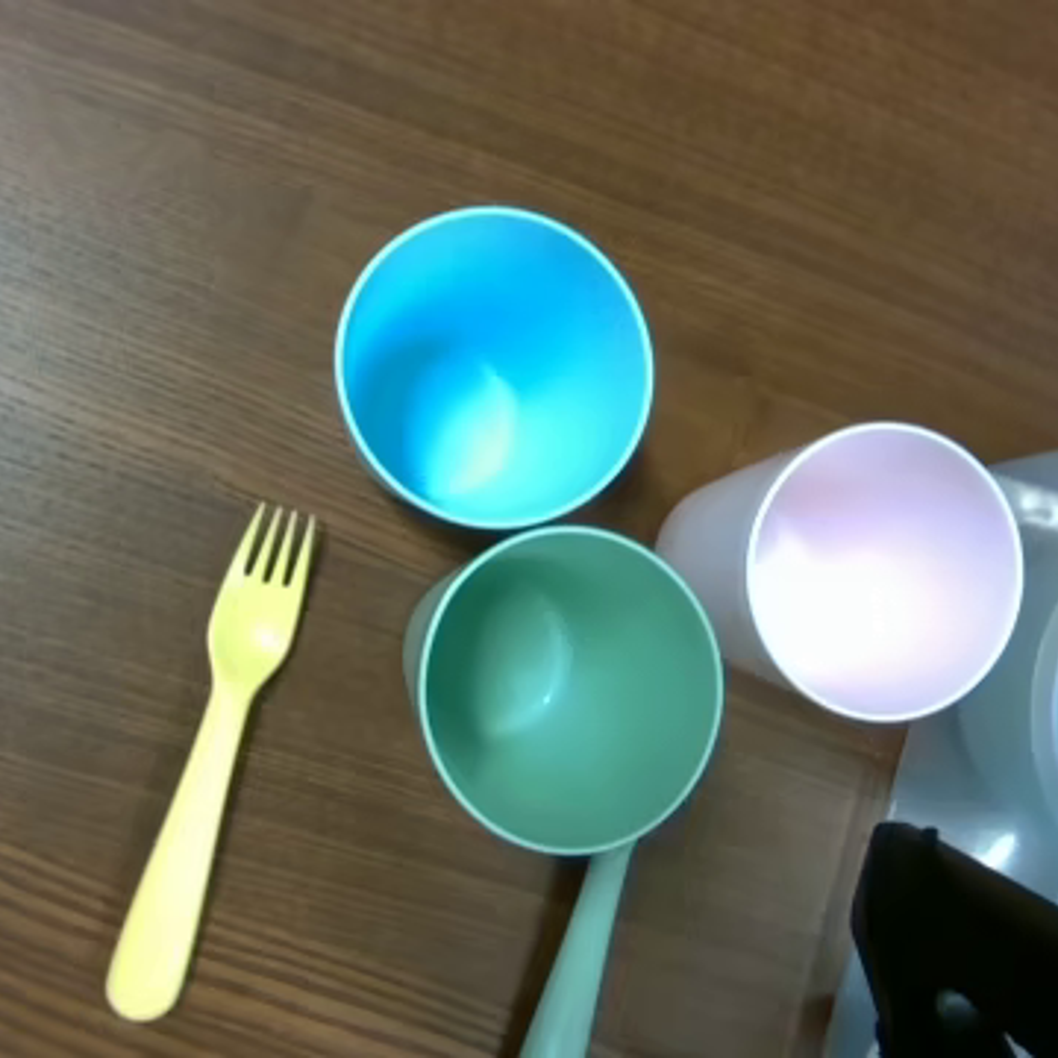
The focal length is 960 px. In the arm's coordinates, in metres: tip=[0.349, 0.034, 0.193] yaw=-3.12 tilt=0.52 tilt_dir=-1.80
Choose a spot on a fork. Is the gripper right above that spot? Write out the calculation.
Fork: pixel (263, 589)
Spot straight below the gripper: (306, 665)
Error right in the picture: about -0.013 m
Error up in the picture: about 0.024 m
Picture right, in the arm's axes = (cos(yaw), sin(yaw)) = (cos(-3.12), sin(-3.12)) = (-1.000, -0.022)
Picture up, in the arm's axes = (-sin(yaw), cos(yaw)) = (0.022, -1.000)
Move = error right * picture right + error up * picture up = -0.013 * (-1.000, -0.022) + 0.024 * (0.022, -1.000) = (0.014, -0.024) m
New position = tip + move = (0.349, 0.034) + (0.014, -0.024) = (0.363, 0.010) m
Distance to move = sqrt(0.014^2 + (-0.024)^2) = 0.028 m
Lined up (within 0.02 m)? 0.028 >= 0.02, so no
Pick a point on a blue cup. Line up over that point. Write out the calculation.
Blue cup: pixel (492, 327)
Spot straight below the gripper: (306, 665)
Error right in the picture: about 0.053 m
Error up in the picture: about 0.103 m
Picture right, in the arm's axes = (cos(yaw), sin(yaw)) = (cos(-3.12), sin(-3.12)) = (-1.000, -0.022)
Picture up, in the arm's axes = (-sin(yaw), cos(yaw)) = (0.022, -1.000)
Move = error right * picture right + error up * picture up = 0.053 * (-1.000, -0.022) + 0.103 * (0.022, -1.000) = (-0.051, -0.104) m
New position = tip + move = (0.349, 0.034) + (-0.051, -0.104) = (0.298, -0.070) m
Distance to move = sqrt((-0.051)^2 + (-0.104)^2) = 0.116 m
Lined up before moving (within 0.02 m)? 0.116 >= 0.02, so no
